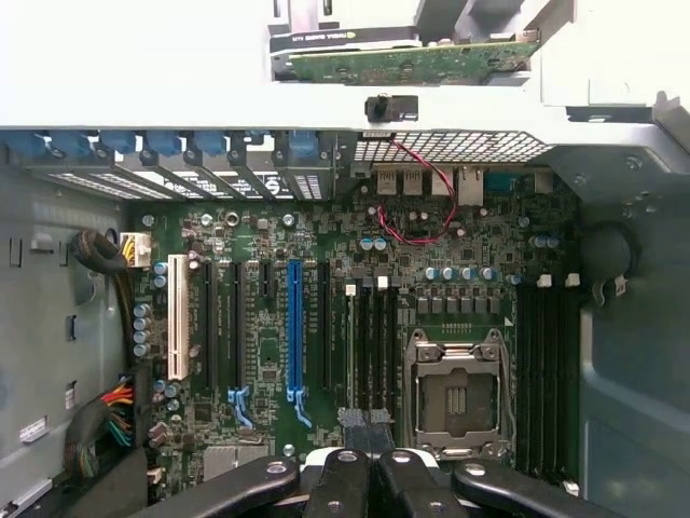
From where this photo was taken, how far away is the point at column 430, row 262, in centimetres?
30.8 centimetres, roughly.
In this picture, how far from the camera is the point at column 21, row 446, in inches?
8.1 inches.
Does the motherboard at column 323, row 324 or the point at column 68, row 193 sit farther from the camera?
The motherboard at column 323, row 324 is farther.
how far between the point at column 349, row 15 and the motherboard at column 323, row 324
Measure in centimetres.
They're about 22.9 centimetres apart.
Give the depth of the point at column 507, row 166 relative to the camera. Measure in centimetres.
Depth: 27.9 centimetres.
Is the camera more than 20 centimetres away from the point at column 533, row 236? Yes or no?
Yes.
